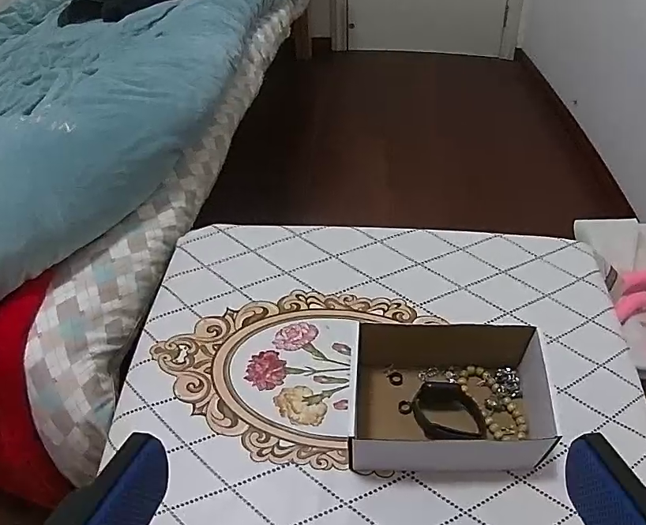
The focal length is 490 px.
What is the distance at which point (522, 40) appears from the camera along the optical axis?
2.13 m

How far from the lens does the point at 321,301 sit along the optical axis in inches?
21.76

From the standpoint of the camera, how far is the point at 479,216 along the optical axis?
1.34 metres

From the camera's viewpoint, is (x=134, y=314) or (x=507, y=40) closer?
(x=134, y=314)

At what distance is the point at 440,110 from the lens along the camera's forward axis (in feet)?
5.92

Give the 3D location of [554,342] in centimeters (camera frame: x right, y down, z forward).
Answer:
(25.8, 8.7, 49.3)

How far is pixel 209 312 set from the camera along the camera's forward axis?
54.9cm

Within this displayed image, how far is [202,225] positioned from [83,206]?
2.644ft

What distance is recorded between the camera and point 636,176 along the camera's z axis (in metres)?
1.19

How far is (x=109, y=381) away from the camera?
0.52 m

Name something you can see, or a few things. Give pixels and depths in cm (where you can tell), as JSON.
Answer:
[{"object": "small open cardboard box", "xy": [452, 454], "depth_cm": 37.0}, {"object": "black band", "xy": [444, 410]}, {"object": "beaded bracelet", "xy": [507, 414]}, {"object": "blue duvet", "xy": [29, 154], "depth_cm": 51.8}]

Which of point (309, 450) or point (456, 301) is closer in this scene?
point (309, 450)

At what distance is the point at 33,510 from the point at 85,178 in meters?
0.69

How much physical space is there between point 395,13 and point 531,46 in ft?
2.22

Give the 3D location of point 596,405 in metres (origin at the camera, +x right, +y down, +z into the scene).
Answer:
(0.283, 0.147, 0.430)

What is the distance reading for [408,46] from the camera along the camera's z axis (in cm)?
225.2

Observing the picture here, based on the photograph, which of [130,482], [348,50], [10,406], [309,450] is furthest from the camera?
[348,50]

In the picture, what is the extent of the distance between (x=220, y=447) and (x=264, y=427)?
0.153 ft
